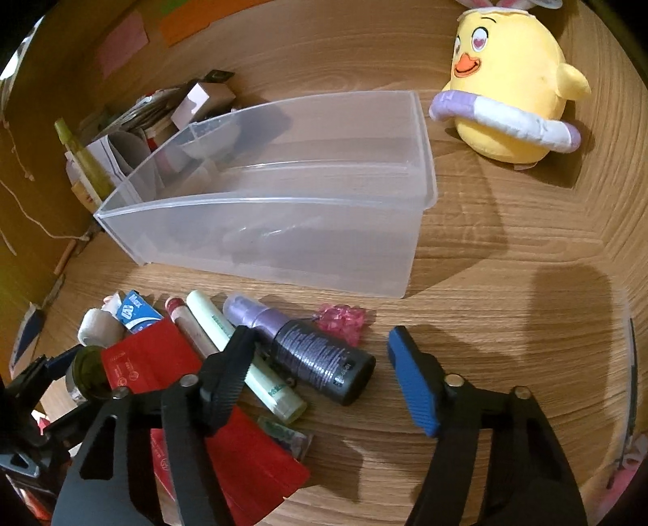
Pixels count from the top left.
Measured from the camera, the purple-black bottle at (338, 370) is 0.096 m away.
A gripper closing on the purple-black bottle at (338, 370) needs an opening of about 0.024 m.
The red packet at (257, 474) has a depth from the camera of 0.073 m.
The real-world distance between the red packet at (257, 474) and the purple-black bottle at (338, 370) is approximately 0.057 m.
